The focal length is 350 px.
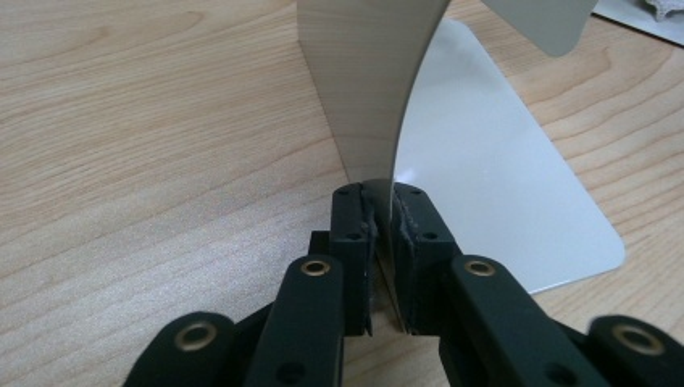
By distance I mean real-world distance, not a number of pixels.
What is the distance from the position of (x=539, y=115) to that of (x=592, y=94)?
0.035 metres

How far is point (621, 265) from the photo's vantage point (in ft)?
0.382

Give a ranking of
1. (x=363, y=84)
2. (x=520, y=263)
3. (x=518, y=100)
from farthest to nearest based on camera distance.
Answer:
(x=518, y=100)
(x=520, y=263)
(x=363, y=84)

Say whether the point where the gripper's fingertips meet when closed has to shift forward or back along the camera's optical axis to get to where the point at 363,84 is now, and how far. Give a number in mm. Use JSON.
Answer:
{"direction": "back", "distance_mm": 30}

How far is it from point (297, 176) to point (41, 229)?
0.264ft

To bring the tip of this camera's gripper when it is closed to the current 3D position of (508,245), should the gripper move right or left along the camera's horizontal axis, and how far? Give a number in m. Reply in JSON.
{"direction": "right", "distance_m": 0.042}

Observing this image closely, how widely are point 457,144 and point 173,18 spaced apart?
144mm

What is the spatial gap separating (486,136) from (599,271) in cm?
6.2

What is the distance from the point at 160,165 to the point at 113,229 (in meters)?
0.026

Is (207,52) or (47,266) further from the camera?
(207,52)

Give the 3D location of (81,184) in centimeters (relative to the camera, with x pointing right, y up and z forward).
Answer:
(-8.7, 0.3, 11.5)

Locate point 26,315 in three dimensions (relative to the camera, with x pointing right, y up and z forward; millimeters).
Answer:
(-85, -33, 94)

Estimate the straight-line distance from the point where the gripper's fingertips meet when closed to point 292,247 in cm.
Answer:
2.7

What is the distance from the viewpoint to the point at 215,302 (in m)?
0.100

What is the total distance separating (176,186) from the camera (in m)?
0.118

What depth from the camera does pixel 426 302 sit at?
73 mm

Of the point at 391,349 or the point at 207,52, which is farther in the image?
the point at 207,52

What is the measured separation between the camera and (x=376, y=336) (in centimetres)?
9.9

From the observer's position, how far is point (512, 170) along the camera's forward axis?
13.4cm

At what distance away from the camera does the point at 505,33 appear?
7.17 inches

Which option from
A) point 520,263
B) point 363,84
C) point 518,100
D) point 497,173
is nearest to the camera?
point 363,84

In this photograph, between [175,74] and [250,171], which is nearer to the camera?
[250,171]

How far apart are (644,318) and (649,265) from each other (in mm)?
19

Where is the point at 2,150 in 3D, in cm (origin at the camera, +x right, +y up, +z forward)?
(-11.7, 1.5, 12.0)

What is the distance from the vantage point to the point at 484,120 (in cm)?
14.7

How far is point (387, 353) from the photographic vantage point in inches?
3.83

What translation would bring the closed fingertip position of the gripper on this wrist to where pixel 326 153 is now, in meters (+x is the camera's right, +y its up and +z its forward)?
(-0.015, 0.022, 0.017)
